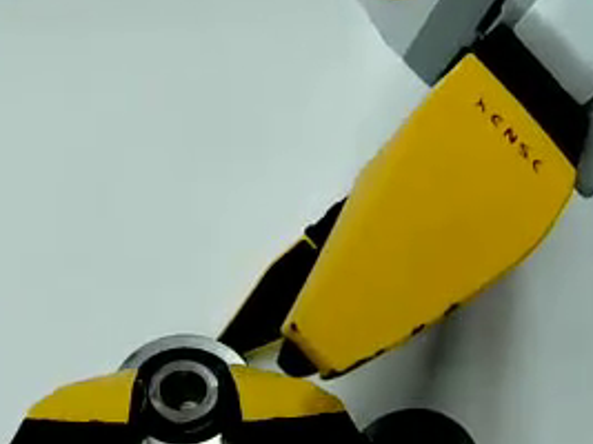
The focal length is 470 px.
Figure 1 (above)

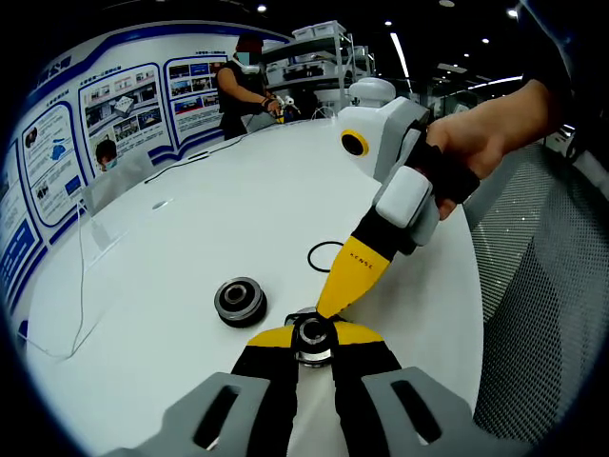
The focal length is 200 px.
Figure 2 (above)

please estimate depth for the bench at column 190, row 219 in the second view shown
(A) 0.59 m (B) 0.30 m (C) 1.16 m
(B) 0.30 m
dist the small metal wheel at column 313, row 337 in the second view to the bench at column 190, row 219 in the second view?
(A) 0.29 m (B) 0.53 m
(A) 0.29 m
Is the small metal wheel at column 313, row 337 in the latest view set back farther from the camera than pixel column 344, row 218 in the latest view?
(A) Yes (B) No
(B) No
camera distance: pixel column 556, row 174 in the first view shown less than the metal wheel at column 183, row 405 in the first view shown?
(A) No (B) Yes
(B) Yes
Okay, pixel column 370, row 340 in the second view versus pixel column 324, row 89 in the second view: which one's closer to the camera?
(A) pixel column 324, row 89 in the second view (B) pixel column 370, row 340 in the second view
(B) pixel column 370, row 340 in the second view
